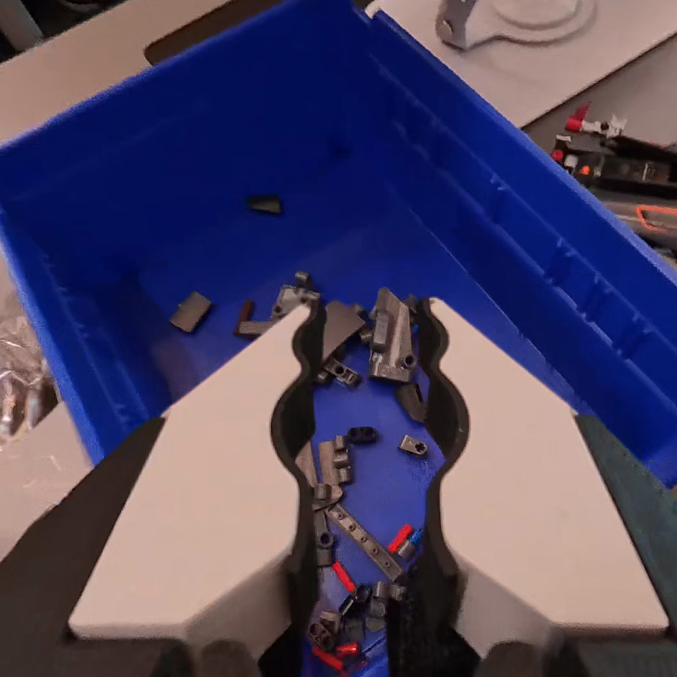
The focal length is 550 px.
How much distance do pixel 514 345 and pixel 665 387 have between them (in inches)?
3.50

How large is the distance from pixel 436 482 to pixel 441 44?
1.347 feet

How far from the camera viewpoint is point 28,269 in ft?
0.81

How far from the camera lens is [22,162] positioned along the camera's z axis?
0.28 metres

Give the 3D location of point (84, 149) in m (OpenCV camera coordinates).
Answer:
(-0.127, -0.094, 0.291)

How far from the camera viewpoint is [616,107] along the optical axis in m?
0.37

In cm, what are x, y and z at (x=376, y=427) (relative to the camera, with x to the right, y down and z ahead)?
(2.2, 4.9, 29.1)

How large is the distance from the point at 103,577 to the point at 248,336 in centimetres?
25.5

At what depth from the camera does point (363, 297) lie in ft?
1.07

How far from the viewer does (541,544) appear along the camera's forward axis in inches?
2.70

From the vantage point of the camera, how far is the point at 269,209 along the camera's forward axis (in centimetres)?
35.8

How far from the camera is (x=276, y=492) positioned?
0.08m

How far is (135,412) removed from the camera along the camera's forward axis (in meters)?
0.24

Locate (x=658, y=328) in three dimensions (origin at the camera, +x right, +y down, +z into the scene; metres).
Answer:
(0.130, -0.003, 0.214)

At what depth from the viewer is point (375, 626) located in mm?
246
